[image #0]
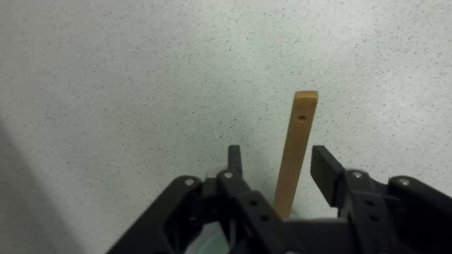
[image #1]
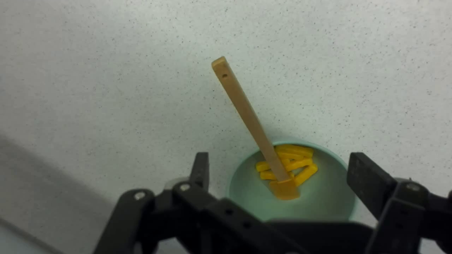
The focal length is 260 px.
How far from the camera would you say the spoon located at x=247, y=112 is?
10.1 in.

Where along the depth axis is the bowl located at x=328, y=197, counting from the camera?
14.8 in.

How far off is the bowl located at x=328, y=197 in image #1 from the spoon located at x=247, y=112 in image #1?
8.3 in.

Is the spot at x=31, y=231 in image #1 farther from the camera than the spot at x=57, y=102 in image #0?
Yes.

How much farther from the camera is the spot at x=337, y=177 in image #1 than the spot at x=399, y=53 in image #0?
3.4 in.

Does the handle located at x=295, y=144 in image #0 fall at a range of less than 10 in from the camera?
Yes.

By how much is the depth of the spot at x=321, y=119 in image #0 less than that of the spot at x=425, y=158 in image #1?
3.2 in.

